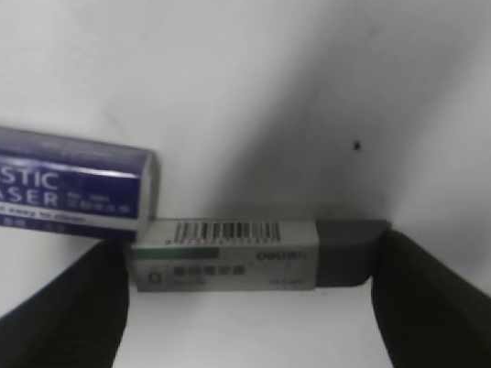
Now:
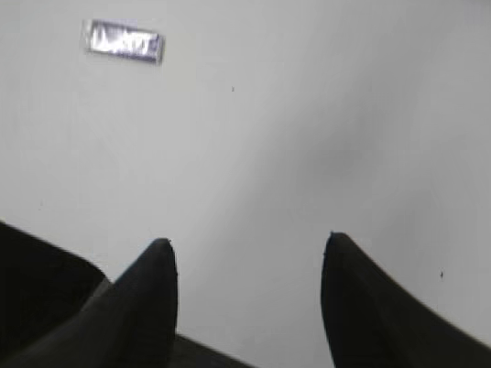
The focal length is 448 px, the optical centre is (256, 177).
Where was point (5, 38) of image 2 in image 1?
out of view
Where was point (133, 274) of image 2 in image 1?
on the gripper
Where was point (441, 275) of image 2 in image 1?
out of view
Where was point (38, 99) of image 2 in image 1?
out of view
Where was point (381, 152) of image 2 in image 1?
out of view
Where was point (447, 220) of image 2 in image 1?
out of view
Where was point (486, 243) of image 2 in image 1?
out of view
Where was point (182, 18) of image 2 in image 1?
[191, 104]
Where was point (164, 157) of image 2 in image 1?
[192, 367]
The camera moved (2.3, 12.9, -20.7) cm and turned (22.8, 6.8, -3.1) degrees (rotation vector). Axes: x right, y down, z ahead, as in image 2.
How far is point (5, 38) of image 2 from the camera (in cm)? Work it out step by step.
In image 1: out of view, so can't triangulate
Depth ≈ 29.4 cm
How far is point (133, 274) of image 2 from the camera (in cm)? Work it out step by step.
In image 1: it moves with the camera, so can't triangulate
Depth ≈ 9.6 cm
